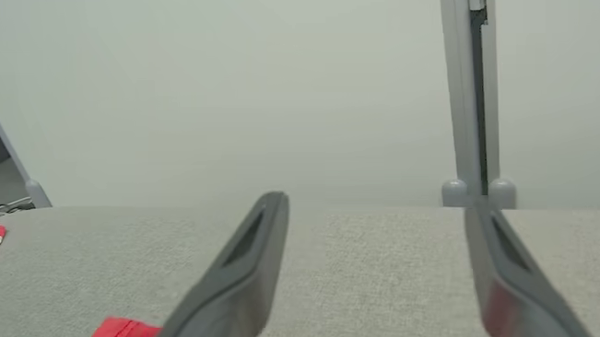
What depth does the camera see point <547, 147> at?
That's 57.6 centimeters.

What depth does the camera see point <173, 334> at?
That's 7.2 centimeters.

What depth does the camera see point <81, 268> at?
That's 43.6 centimeters.

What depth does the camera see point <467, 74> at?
That's 58.7 centimeters.

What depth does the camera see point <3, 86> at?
That's 103.1 centimeters.

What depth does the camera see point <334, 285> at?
That's 31.8 centimeters.

